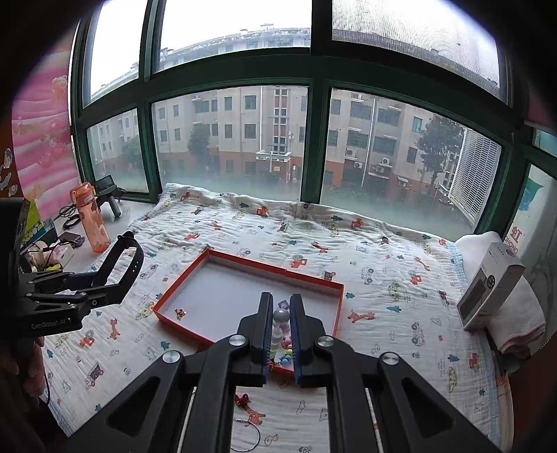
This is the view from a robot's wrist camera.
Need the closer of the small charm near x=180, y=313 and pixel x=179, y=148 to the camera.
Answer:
The small charm near x=180, y=313 is in front.
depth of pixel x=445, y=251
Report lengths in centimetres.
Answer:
Approximately 47.3 centimetres.
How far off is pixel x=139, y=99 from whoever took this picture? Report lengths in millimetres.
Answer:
That's 525 millimetres.
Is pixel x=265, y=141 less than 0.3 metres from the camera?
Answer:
no
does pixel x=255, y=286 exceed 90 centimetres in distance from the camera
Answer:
no
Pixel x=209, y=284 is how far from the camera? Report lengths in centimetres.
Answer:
I'd estimate 41.0 centimetres.
